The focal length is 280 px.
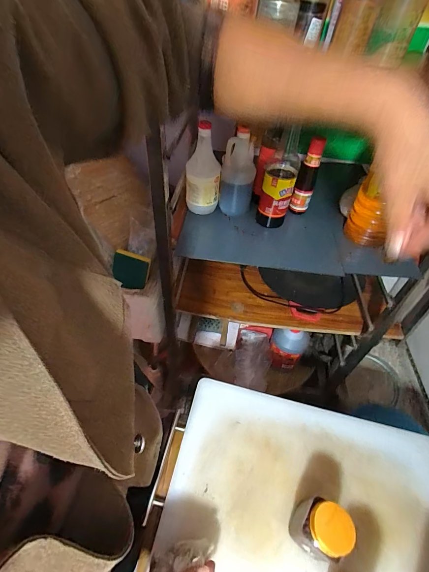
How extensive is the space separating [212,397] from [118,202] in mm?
682

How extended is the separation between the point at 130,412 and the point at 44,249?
164mm

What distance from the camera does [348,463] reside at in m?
0.57

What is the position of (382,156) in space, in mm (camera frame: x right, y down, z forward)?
(148, -113, 250)

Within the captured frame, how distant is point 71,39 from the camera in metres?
0.20

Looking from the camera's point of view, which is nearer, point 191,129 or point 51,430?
point 51,430

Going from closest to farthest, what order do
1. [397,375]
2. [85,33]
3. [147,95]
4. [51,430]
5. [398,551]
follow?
[51,430] < [85,33] < [147,95] < [398,551] < [397,375]

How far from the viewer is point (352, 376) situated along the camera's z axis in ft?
3.77

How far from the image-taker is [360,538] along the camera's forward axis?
19.42 inches

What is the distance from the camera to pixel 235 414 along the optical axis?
623 mm

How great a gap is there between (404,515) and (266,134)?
827 mm

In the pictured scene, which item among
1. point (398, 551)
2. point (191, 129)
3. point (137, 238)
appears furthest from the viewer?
point (137, 238)

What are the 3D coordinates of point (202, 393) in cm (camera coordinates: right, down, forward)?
(-2.6, 24.3, 64.5)

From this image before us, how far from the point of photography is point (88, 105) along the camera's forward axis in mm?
237

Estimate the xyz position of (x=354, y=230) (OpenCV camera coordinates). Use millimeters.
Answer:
(353, -140, 714)

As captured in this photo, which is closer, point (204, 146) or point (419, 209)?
point (419, 209)

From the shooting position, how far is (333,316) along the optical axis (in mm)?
971

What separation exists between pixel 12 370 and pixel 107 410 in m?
0.11

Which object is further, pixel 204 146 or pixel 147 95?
pixel 204 146

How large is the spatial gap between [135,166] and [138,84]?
2.715 ft

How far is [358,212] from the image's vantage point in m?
0.68

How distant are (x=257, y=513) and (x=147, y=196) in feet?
3.08

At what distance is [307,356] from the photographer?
1.16 meters
